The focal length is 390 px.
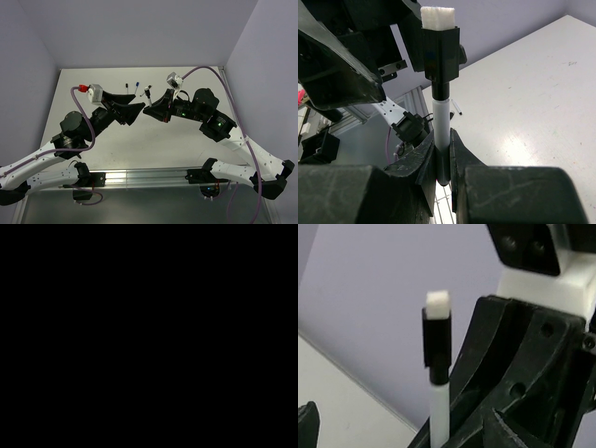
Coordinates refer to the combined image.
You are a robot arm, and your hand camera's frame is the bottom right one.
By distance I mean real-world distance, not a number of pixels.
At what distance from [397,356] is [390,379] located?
0.218 feet

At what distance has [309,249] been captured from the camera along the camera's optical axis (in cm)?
93.3

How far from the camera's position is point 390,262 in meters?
0.851

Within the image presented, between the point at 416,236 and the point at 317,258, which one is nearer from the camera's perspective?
the point at 416,236

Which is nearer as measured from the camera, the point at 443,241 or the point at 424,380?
the point at 443,241

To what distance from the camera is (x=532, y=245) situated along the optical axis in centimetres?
21.1

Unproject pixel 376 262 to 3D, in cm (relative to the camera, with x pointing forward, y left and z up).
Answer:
(86.7, 15.9, 16.3)

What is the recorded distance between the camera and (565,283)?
217 mm

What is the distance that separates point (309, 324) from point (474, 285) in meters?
0.470

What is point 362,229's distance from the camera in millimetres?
865

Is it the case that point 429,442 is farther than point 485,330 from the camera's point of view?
No

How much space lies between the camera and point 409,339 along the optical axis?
0.869 meters

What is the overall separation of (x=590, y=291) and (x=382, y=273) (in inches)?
27.44

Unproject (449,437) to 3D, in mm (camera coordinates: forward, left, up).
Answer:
(192, -1, -52)

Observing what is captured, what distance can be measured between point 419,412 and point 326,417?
23.7 centimetres

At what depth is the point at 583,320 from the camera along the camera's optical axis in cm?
21.0

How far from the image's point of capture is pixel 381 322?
89.3cm

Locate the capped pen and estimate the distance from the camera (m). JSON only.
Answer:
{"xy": [440, 389], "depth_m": 0.171}
